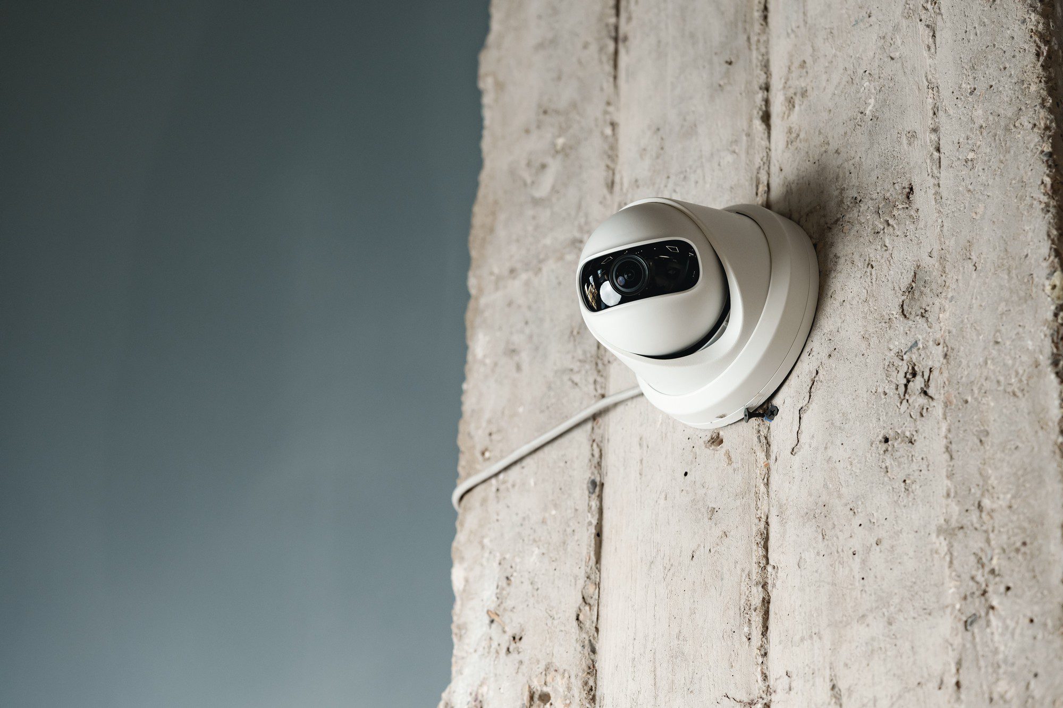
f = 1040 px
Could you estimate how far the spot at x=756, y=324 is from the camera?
47.2 cm
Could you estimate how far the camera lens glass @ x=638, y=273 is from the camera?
45.7 cm
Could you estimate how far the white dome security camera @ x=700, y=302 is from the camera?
45.6 cm
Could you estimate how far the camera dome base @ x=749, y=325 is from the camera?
47.0 cm
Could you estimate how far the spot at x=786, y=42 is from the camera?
54.6 cm
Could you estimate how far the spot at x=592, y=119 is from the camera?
70.3 cm
